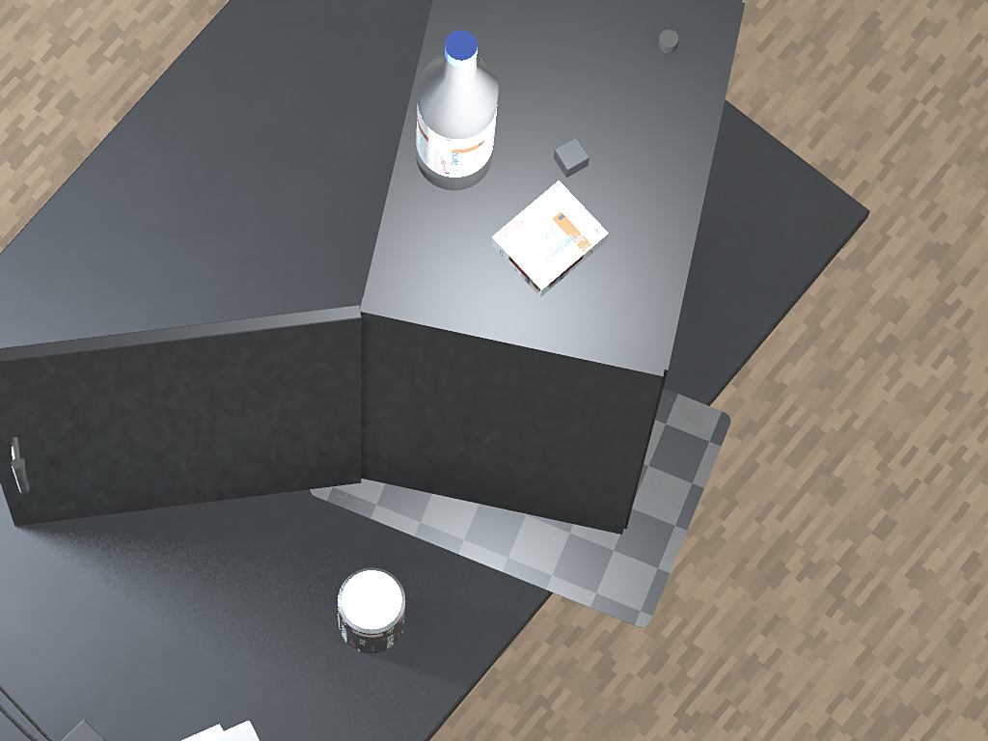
In this image, the depth of the bottle @ (456, 115) is roughly 12 ft.
Measured from the camera, the can @ (371, 610) is 14 ft away.
The distance from the camera to the surface at (480, 470) is 15 ft.
The depth at the box @ (549, 238) is 13 ft.
From the lens, the cube @ (571, 157) is about 13 ft away.
